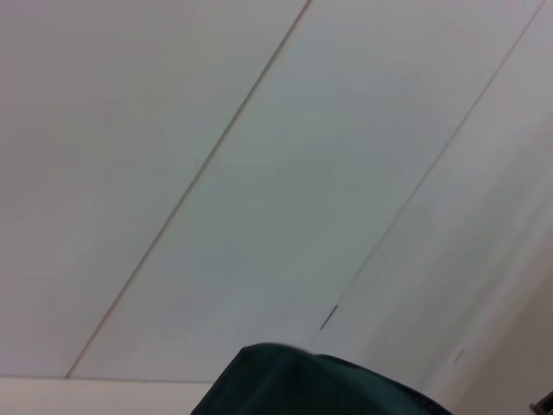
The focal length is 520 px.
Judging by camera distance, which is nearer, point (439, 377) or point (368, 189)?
point (368, 189)

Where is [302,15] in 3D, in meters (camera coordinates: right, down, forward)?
(0.027, -0.168, 0.459)

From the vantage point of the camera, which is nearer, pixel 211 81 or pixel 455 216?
pixel 211 81

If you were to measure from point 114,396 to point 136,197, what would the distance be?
0.685 ft

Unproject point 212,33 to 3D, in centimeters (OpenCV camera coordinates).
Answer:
(-4.5, -13.6, 40.6)

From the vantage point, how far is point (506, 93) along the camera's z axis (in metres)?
0.834

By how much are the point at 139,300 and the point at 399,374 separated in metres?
0.840

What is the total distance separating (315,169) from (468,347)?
3.774 ft

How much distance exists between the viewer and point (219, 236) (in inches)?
20.68

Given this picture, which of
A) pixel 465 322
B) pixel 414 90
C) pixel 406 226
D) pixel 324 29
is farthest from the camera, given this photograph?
pixel 465 322

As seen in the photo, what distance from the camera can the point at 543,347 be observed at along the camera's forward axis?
5.699ft

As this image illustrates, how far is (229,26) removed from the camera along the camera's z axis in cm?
41.4

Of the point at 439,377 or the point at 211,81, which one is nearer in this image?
the point at 211,81

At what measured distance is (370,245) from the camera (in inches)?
29.96

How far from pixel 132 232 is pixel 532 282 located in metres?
1.548

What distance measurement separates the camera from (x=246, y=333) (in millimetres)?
650

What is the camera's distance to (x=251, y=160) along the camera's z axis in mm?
504

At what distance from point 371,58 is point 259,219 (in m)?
0.205

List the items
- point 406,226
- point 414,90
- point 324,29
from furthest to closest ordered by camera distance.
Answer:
point 406,226 > point 414,90 > point 324,29

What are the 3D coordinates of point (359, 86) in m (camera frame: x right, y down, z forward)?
(0.093, -0.132, 0.562)

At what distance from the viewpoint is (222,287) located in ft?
1.872

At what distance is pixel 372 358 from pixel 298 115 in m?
0.631

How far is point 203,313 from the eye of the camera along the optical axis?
1.874 feet
